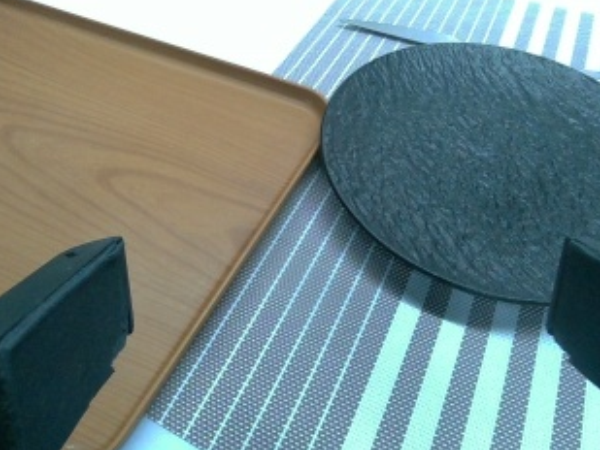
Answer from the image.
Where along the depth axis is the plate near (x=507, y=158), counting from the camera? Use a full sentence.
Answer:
Relative to the camera, the plate near (x=507, y=158) sits at a depth of 10.3 inches.
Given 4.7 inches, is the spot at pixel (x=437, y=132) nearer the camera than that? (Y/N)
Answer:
N
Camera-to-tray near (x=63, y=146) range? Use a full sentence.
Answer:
The depth at the tray near (x=63, y=146) is 11.0 inches.
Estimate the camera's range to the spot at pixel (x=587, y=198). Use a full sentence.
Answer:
Along the camera's viewing axis, the spot at pixel (x=587, y=198) is 9.6 inches out.
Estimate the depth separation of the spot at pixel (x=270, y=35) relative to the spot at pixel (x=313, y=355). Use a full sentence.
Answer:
In this image, the spot at pixel (x=270, y=35) is behind the spot at pixel (x=313, y=355) by roughly 6.1 inches.
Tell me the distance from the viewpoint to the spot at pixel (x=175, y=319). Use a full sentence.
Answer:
In camera coordinates, the spot at pixel (x=175, y=319) has a depth of 8.3 inches.
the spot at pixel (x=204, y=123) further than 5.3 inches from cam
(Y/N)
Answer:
Y
